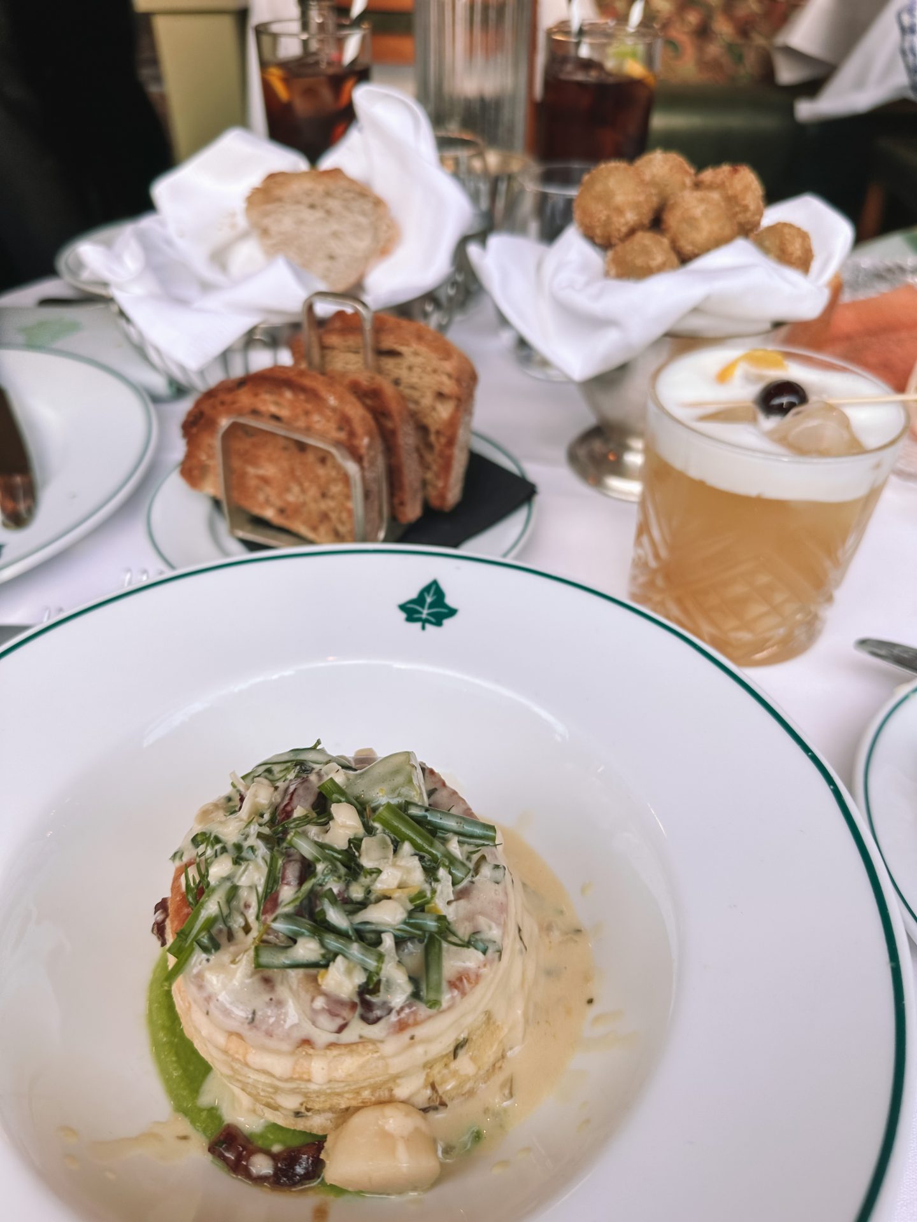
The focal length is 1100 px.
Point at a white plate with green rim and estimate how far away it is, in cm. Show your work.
Position in the image: (209, 535)
Edges: (147, 528), (532, 510)
Span in the image = √((532 - 147)² + (528 - 510)²) = 385 px
Real span ≈ 16.2 cm
Distance from the camera = focal length · real span / span in the image = 1100 · 16.2 / 385 = 46.3 cm
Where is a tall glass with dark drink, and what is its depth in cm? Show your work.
Position in the image: (312, 76)
Edges: (302, 152), (321, 2)
Span in the image = √((321 - 302)² + (152 - 2)²) = 151 px
Real span ≈ 8.9 cm
Distance from the camera = focal length · real span / span in the image = 1100 · 8.9 / 151 = 64.8 cm
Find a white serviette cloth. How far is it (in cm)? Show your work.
Position in the image: (224, 257)
Edges: (114, 290), (444, 172)
Span in the image = √((444 - 114)² + (290 - 172)²) = 350 px
Real span ≈ 18.1 cm
Distance from the camera = focal length · real span / span in the image = 1100 · 18.1 / 350 = 56.9 cm
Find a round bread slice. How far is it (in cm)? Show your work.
Position in the image: (286, 461)
Edges: (196, 405), (379, 503)
Span in the image = √((379 - 196)² + (503 - 405)²) = 208 px
Real span ≈ 8.9 cm
Distance from the camera = focal length · real span / span in the image = 1100 · 8.9 / 208 = 47.1 cm
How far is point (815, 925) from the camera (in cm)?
30.4
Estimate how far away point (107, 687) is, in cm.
37.8
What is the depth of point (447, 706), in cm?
39.7
